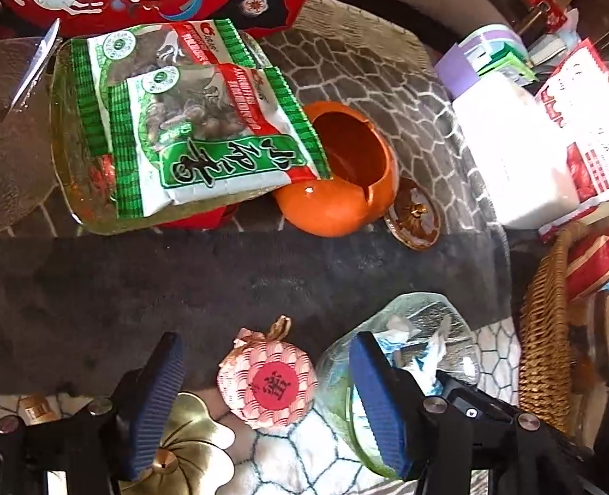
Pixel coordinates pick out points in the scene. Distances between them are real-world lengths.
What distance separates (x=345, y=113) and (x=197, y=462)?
0.744 feet

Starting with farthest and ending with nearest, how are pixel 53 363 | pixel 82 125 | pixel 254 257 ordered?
pixel 254 257
pixel 53 363
pixel 82 125

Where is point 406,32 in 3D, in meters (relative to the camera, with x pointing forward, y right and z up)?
(0.415, 0.160, 0.319)

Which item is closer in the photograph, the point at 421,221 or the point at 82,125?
the point at 82,125

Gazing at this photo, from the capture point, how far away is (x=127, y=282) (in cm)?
16.9

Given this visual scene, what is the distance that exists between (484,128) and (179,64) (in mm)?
322

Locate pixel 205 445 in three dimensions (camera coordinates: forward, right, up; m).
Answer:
(0.156, -0.052, -0.108)

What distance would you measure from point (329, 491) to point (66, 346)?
18.3 cm

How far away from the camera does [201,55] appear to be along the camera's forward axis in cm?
13.6

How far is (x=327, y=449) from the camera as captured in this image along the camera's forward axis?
186mm

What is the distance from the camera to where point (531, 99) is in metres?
0.32

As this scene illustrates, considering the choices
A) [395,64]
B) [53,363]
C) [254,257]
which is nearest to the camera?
[53,363]

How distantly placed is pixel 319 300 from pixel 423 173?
17.2 centimetres

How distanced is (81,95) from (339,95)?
0.23m

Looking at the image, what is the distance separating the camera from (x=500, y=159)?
0.31 metres

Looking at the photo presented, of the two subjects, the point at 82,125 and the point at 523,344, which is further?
the point at 523,344

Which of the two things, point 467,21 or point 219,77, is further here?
point 467,21

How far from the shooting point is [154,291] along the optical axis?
174 millimetres

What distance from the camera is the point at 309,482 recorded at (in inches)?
6.84

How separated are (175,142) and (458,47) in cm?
42.5

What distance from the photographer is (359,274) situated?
236 mm

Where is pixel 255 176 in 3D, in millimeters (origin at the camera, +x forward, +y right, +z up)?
(126, -18, 27)

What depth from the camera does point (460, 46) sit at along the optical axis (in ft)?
1.18
